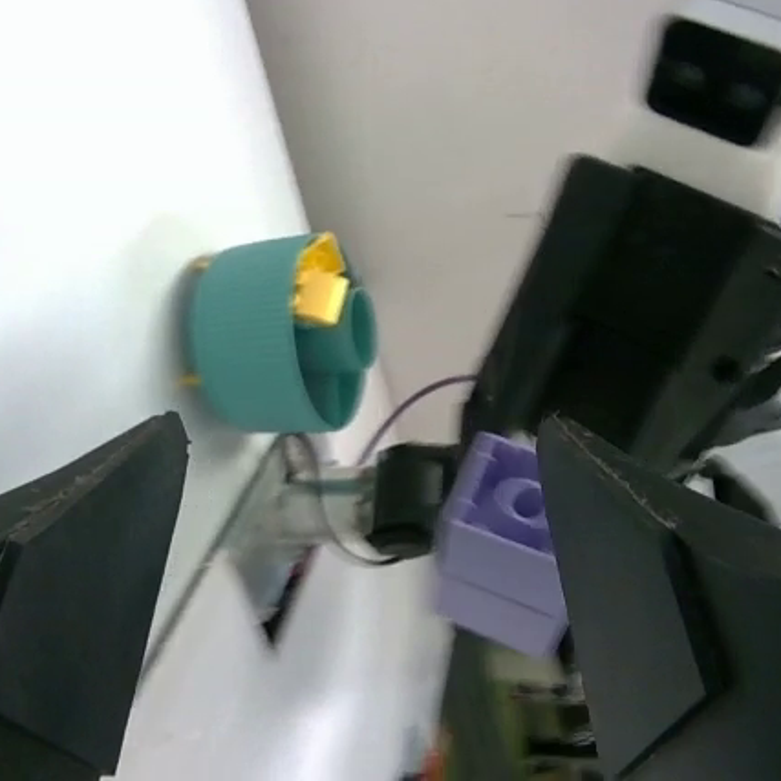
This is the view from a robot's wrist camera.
How distant is the brick at (502, 534) from the gripper fingertips in mm? Digits only.
=> 44
Relative to where the hand is now, is the bowl at (247, 342) left or right?
=> left
The bowl at (247, 342) — how far ahead of the fingertips along the approach axis in mm? Digits only.
=> 228
